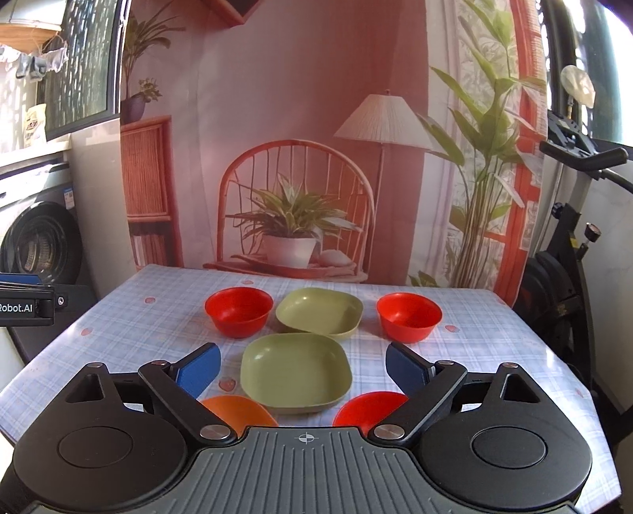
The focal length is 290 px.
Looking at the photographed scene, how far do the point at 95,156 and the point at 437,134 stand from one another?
1.448 meters

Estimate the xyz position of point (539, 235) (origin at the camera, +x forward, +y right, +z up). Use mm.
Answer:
(907, 950, 161)

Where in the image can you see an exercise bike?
(570,277)

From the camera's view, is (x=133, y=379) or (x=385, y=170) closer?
(x=133, y=379)

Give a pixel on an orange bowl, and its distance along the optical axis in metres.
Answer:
(237, 411), 0.317 metres

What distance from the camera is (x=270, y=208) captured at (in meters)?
0.741

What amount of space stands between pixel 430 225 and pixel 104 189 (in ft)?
4.610

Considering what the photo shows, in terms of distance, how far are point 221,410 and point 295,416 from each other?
92 millimetres

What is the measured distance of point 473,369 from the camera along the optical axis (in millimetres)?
403

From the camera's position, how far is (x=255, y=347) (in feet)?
1.390

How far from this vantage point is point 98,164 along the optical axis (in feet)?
3.640

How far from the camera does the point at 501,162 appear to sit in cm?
60.6

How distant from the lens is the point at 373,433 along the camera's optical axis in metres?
0.057

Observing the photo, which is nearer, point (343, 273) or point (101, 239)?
point (343, 273)

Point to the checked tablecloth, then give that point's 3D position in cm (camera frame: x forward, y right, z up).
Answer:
(118, 340), at (44.5, -32.9, -11.6)

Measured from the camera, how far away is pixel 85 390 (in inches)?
2.72

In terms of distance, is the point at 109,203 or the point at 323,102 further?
the point at 109,203

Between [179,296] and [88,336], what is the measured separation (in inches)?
8.67

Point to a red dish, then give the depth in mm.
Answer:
(370, 407), 311 mm

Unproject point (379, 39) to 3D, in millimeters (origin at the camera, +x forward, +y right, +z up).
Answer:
(516, 180, 559)

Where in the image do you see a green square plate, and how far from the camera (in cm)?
(319, 313), 55.1 cm

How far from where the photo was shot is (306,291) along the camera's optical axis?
0.580m
